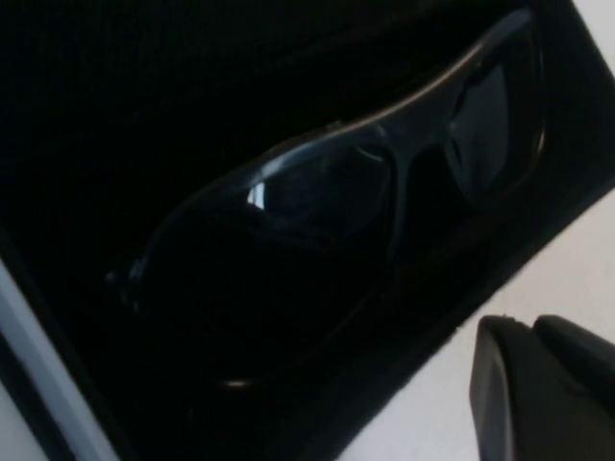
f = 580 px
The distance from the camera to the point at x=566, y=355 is 9.4 centimetres.
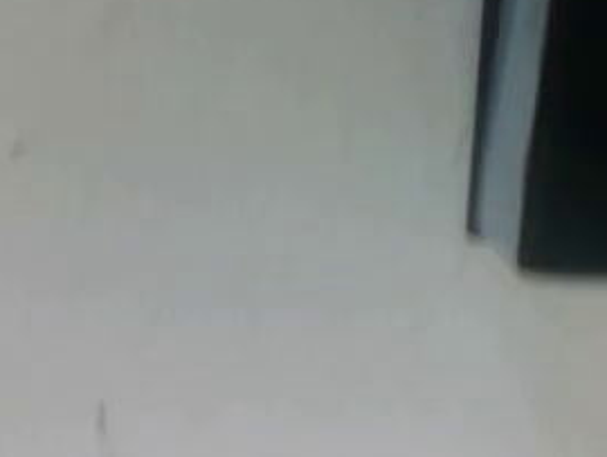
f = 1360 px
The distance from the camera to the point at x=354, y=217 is 24.9 centimetres.
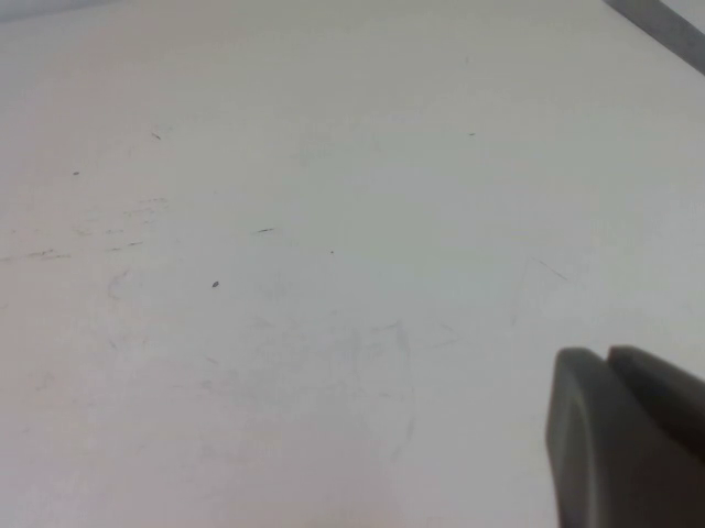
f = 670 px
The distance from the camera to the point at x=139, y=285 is 36.1 centimetres.
